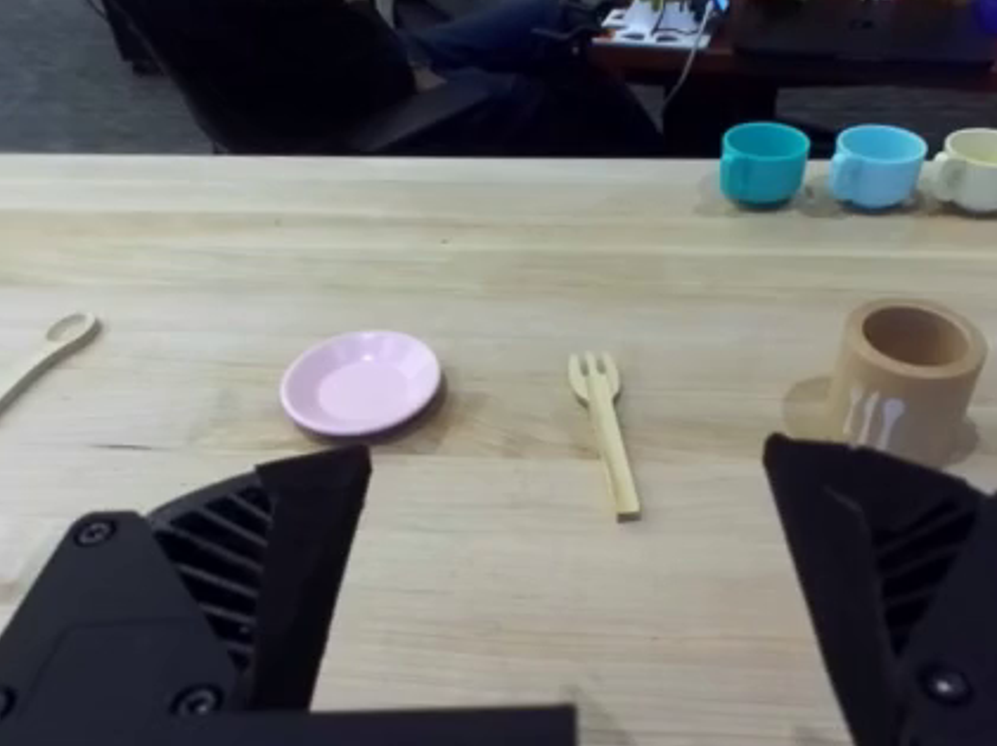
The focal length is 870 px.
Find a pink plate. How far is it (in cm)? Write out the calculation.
Pixel: (361, 384)
Endpoints: (279, 389), (438, 378)
Apparent size = sqrt((438 - 279)**2 + (389 - 378)**2) = 159 px
Real size ~ 7.8 cm
Distance = focal length * real size / apparent size = 870 * 7.8 / 159 = 42.7 cm
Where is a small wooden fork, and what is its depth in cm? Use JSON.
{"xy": [609, 429], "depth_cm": 41.0}
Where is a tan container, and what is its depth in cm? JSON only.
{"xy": [908, 377], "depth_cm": 35.6}
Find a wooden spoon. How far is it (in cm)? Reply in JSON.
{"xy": [13, 377], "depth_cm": 45.0}
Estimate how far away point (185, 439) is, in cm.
41.8
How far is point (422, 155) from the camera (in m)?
1.218
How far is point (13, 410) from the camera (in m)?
0.437
